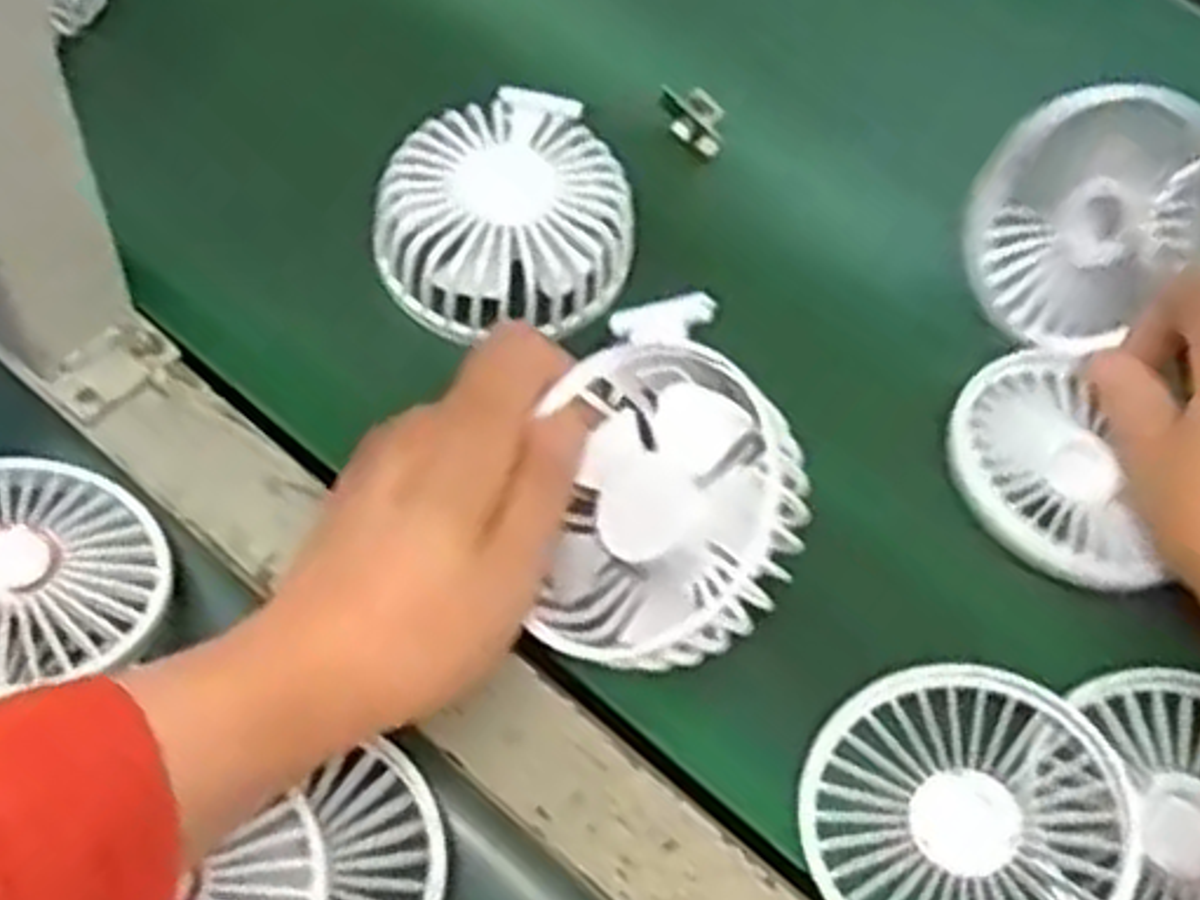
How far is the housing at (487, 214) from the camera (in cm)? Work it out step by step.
Endpoints: (371, 215), (635, 215)
Real size ≈ 9.2 cm
Apparent size = 635 - 371 = 264 px
Focal length ≈ 1460 px
Depth = focal length · real size / apparent size = 1460 · 9.2 / 264 = 50.9 cm
